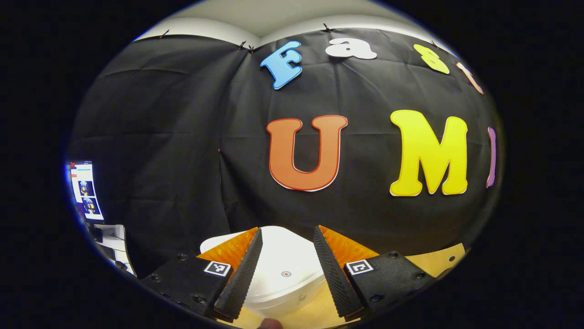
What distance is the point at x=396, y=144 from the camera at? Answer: 0.346 m.
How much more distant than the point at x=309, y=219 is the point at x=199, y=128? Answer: 0.076 m.
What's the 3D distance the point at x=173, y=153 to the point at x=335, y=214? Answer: 0.703 m.
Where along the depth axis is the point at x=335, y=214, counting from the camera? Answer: 0.437 m.
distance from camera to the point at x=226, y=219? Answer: 0.653 m.
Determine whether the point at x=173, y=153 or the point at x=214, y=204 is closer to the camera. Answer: The point at x=173, y=153.
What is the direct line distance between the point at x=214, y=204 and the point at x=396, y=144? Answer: 0.783 m.
